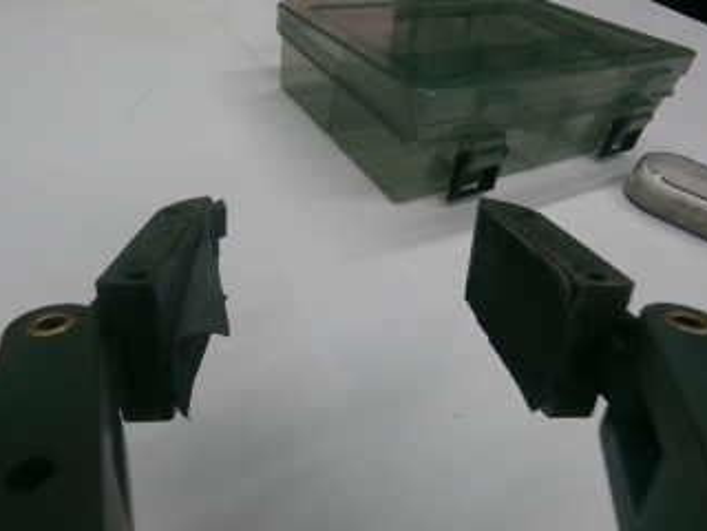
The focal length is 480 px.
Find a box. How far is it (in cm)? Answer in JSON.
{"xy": [465, 91], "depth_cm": 19.4}
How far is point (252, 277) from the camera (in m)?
0.182
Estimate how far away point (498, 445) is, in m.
0.146
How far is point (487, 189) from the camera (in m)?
0.233
